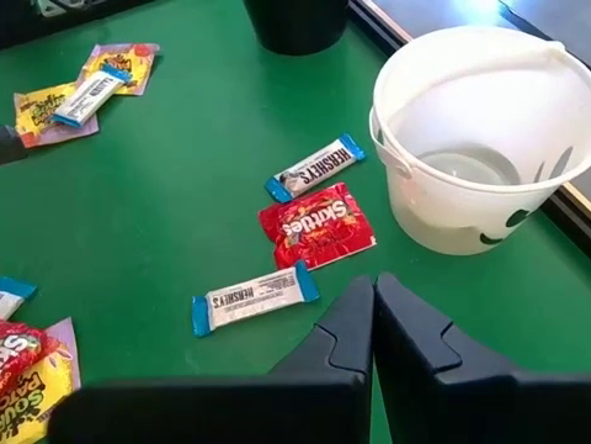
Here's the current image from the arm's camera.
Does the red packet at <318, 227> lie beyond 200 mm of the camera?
Yep.

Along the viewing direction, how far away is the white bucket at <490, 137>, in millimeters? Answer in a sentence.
The camera sees the white bucket at <490, 137> at a depth of 335 mm.

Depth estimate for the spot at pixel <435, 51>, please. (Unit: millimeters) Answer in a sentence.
Measured from the camera, the spot at pixel <435, 51> is 284 mm away.

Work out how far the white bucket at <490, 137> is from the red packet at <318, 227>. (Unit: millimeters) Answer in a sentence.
The distance of the white bucket at <490, 137> from the red packet at <318, 227> is about 171 mm.

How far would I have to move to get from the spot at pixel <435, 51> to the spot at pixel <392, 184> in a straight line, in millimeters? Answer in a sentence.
The spot at pixel <435, 51> and the spot at pixel <392, 184> sit about 103 mm from each other.

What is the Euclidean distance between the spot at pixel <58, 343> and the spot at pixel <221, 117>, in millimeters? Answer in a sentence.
The real-world distance between the spot at pixel <58, 343> and the spot at pixel <221, 117> is approximately 248 mm.

